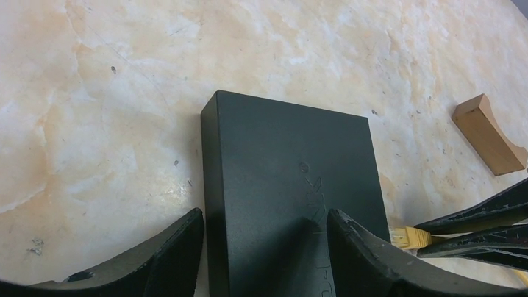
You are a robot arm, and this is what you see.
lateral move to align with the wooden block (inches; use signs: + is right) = 8.6
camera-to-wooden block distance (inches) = 11.4
